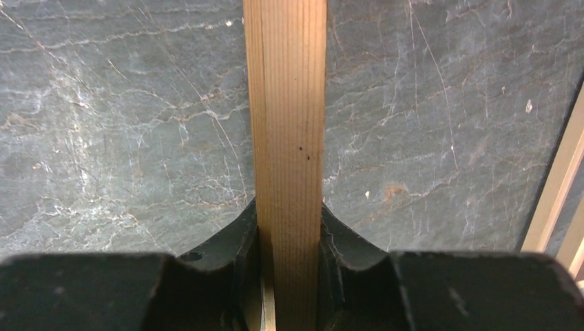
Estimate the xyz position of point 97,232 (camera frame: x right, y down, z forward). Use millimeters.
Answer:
(-106, 36, 162)

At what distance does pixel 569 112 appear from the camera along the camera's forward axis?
240 millimetres

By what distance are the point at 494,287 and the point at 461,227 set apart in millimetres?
260

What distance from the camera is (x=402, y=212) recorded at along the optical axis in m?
0.226

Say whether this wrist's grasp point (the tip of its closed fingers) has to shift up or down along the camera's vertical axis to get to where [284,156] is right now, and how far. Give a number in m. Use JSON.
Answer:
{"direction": "up", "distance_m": 0.019}

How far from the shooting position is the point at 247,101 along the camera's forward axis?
15.9cm

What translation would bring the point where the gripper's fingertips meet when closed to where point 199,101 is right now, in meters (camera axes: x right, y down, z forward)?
(-0.045, -0.050, 0.003)

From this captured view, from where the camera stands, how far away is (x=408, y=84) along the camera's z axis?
185 millimetres

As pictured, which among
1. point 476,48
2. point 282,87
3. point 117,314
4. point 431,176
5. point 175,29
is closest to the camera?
point 117,314

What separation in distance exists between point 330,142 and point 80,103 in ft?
0.432

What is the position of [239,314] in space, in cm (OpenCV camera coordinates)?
(-1.2, 3.5, 7.0)

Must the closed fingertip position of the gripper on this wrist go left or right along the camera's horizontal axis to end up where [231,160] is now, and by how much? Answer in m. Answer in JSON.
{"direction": "left", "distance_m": 0.032}

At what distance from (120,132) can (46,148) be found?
0.108ft

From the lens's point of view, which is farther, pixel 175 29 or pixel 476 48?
pixel 476 48

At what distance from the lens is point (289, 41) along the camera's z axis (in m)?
0.068

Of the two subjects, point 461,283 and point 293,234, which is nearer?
point 461,283

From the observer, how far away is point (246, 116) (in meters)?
0.162

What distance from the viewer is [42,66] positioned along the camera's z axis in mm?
127

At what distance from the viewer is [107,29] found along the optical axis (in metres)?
0.129

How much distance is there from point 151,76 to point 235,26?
4.7 cm

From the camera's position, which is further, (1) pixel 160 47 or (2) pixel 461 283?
(1) pixel 160 47

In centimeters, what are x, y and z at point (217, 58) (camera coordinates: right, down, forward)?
(-3.6, -5.3, 14.7)

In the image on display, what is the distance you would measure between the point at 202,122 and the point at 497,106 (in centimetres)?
20.6

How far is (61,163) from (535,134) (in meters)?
0.324

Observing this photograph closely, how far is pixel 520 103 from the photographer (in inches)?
8.68

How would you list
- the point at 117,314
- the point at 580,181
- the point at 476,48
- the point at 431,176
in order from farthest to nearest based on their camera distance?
the point at 580,181
the point at 431,176
the point at 476,48
the point at 117,314

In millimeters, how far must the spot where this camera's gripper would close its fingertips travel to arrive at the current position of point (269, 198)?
66
